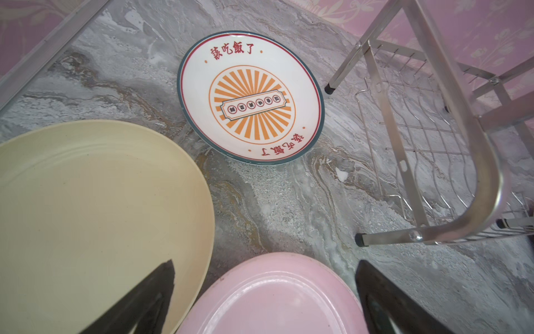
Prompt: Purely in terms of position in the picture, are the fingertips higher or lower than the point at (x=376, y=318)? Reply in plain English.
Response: The fingertips are higher in the picture.

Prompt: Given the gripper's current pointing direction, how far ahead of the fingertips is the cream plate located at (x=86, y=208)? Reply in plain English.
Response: Roughly 0.070m.

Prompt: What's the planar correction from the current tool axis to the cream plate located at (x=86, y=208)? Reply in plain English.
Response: Go 0.160m left and 0.020m down.

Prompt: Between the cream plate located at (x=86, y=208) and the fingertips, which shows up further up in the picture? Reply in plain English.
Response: The cream plate located at (x=86, y=208) is further up in the picture.

